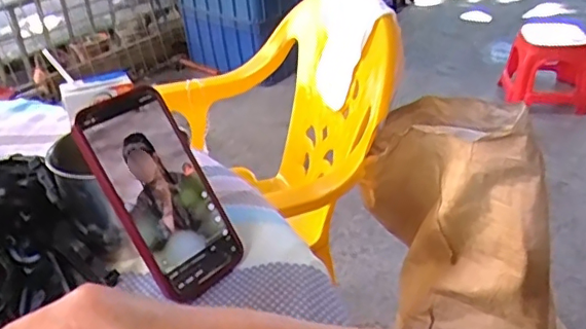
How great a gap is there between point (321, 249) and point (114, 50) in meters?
1.337

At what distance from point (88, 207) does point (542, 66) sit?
6.307 ft

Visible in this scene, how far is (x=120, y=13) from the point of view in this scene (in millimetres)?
2016

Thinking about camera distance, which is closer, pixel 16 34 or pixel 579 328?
pixel 579 328

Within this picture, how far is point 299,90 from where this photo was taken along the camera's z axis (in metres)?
1.050

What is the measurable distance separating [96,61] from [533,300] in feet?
5.346

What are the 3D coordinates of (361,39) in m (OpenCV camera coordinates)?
(0.099, -0.181, 0.849)

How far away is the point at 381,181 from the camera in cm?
105.0

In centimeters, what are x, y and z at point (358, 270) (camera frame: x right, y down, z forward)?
(16.5, 26.8, 147.4)

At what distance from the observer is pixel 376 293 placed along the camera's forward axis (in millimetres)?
1436

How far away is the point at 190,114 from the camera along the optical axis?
1116mm

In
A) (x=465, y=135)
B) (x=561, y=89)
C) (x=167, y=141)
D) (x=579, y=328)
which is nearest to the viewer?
(x=167, y=141)

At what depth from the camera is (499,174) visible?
34.72 inches

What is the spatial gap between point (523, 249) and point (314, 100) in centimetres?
41.3

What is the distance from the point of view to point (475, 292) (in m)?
1.010

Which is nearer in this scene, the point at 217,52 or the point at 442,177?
the point at 442,177

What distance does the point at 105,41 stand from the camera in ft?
6.598

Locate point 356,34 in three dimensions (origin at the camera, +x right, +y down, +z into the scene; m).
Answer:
(0.094, -0.193, 0.868)

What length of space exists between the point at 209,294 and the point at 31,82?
1.786m

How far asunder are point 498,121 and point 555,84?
54.96 inches

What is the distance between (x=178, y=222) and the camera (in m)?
0.444

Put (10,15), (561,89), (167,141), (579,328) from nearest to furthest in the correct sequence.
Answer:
(167,141), (579,328), (10,15), (561,89)
